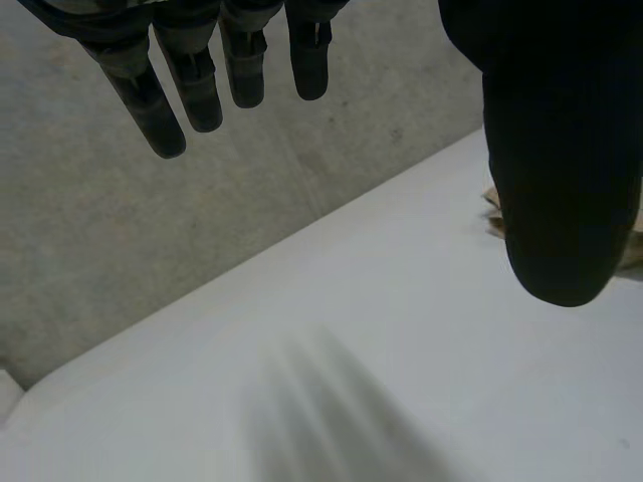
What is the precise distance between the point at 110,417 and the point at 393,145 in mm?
639

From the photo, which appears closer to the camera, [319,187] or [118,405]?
[118,405]

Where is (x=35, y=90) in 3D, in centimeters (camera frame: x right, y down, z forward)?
(-41.7, -22.4, 56.9)

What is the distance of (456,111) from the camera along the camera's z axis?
2.660ft

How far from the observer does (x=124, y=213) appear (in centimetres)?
63.8

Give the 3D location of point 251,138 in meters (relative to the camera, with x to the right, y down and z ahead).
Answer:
(-0.123, -0.185, 0.684)

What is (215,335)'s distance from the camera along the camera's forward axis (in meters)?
0.500

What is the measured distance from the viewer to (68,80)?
580 mm

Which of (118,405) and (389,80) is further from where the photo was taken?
(389,80)

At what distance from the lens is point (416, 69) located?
76.4 centimetres

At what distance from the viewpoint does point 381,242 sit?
21.54 inches

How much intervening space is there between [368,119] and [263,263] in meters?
0.339

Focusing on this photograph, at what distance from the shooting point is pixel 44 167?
0.590 m

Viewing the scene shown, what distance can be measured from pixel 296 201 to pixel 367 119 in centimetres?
20.6

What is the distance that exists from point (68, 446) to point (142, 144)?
1.420ft

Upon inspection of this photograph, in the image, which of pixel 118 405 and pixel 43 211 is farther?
pixel 43 211

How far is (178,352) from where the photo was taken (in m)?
0.499

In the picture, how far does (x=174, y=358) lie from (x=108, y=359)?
0.529 ft

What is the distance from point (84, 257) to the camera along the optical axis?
2.066 feet

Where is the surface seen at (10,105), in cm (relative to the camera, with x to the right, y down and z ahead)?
(-44.8, -19.9, 56.2)

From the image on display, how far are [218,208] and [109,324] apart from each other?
0.268 m
